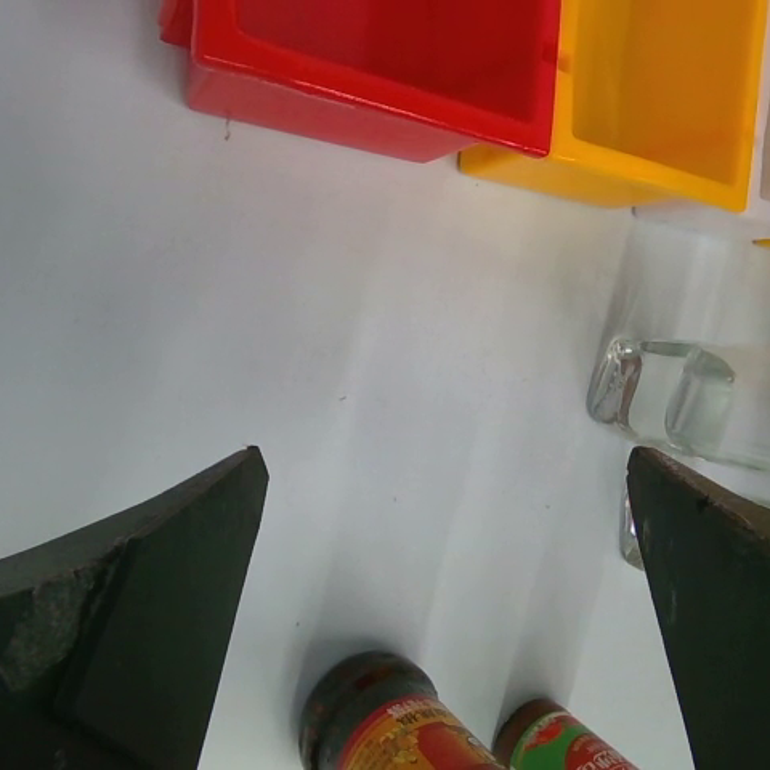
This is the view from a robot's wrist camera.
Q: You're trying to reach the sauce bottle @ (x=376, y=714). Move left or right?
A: left
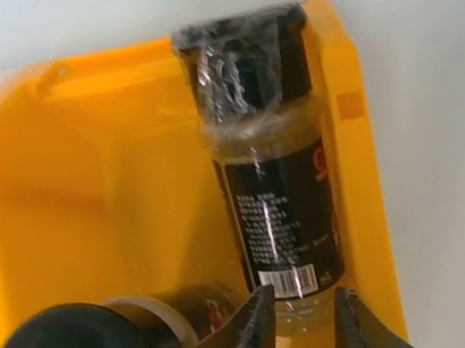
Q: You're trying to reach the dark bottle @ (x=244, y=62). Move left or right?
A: left
